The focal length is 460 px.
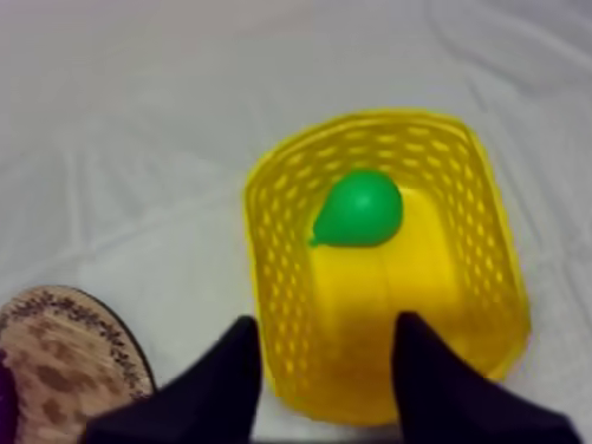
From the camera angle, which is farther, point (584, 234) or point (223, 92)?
point (223, 92)

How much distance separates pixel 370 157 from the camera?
0.38m

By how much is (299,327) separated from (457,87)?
0.935 ft

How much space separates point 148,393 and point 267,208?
212mm

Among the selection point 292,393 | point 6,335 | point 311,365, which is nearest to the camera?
point 292,393

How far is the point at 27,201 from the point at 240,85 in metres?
0.31

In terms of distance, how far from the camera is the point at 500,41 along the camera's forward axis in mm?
441

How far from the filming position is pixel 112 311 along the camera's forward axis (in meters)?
0.44

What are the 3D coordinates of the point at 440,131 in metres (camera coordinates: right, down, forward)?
(0.108, -0.069, 0.331)

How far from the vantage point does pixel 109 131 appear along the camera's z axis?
517mm

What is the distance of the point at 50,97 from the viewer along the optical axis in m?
0.51

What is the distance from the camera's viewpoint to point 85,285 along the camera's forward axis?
461 mm

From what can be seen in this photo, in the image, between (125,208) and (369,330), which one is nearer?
(369,330)

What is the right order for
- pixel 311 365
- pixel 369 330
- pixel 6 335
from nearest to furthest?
pixel 311 365 < pixel 369 330 < pixel 6 335

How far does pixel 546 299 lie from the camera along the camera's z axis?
353mm

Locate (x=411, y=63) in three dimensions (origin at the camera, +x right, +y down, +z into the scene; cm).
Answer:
(12.0, -16.9, 45.5)

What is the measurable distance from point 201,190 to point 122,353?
0.18 meters

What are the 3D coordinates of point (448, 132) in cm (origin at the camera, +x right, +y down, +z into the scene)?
(11.3, -6.7, 32.6)

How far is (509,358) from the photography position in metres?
0.26

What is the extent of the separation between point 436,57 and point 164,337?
15.68 inches

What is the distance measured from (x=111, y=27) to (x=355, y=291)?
38.5 centimetres

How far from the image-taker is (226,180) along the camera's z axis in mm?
459
